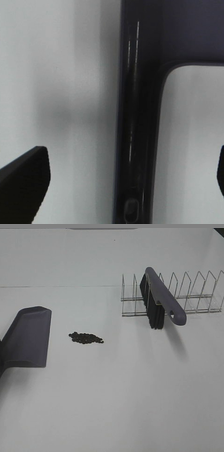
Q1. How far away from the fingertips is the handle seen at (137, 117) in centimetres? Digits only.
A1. 6.5

